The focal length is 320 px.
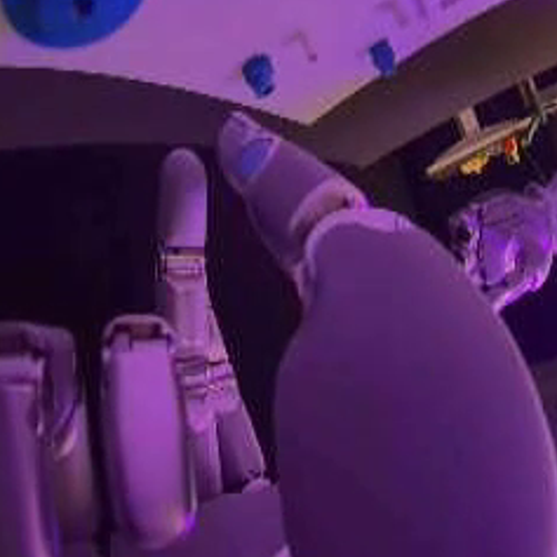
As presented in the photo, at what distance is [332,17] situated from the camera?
0.675 feet

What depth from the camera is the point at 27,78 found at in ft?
0.439

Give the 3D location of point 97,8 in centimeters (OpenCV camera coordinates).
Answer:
(-7.3, -9.0, 10.0)

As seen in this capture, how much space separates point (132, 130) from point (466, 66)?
434 mm

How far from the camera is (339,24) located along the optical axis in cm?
21.6

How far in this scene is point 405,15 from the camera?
22.7cm

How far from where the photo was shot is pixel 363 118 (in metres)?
0.440

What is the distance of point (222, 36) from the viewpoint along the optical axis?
0.183m

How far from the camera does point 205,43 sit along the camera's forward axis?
0.597 feet

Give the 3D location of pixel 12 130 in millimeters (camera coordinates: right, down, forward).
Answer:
(-174, -82, 157)

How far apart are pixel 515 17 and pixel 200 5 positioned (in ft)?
1.185

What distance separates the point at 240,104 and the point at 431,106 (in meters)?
0.393

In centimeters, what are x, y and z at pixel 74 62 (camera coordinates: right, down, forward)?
(-11.1, -9.7, 13.8)

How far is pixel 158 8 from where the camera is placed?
139 mm

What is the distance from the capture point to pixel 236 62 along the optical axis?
0.214 m
